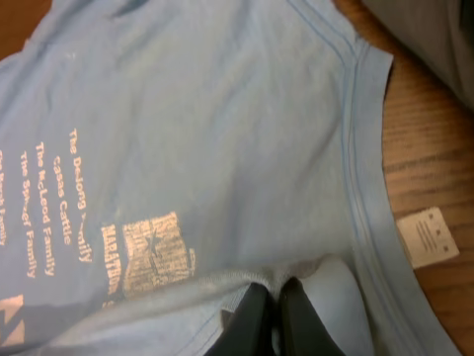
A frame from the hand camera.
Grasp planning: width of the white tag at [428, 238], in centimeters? Looks like 2.3 centimeters.
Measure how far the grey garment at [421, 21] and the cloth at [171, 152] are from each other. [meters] Just about 0.174 meters.
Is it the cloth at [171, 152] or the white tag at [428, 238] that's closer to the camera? The white tag is in front.
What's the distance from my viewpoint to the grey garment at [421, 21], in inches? I'd estimate 5.5 inches.
